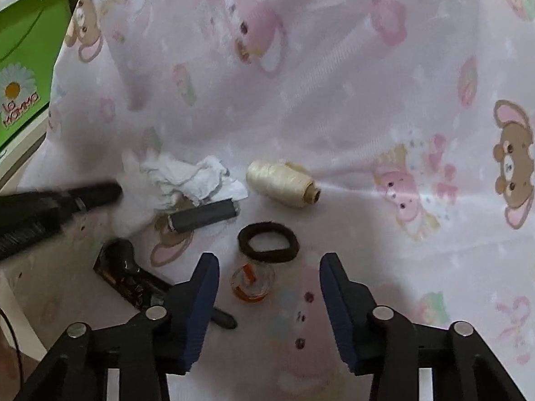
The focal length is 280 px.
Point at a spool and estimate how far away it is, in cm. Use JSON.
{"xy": [283, 183], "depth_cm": 18.7}
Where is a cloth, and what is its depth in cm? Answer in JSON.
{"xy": [346, 32], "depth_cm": 12.2}
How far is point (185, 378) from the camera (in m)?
0.121
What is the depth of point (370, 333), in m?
0.070
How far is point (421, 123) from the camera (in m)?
0.143
